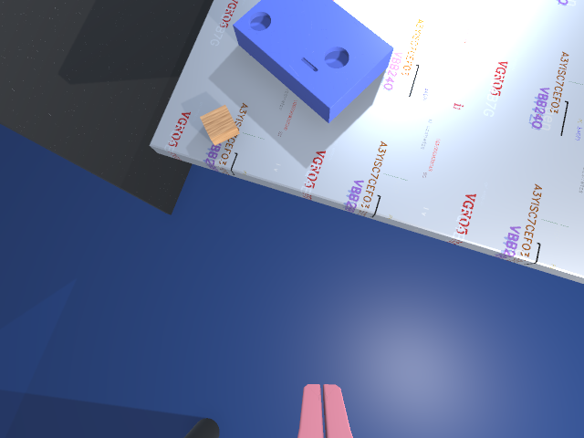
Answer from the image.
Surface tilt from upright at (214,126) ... 90 deg
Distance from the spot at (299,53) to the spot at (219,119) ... 132 mm
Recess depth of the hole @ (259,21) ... 7 mm
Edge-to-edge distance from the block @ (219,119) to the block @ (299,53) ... 81 mm
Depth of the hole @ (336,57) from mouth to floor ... 8 mm
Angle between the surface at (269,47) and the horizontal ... 1 deg
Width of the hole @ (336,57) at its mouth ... 31 mm
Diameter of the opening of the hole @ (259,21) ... 30 mm
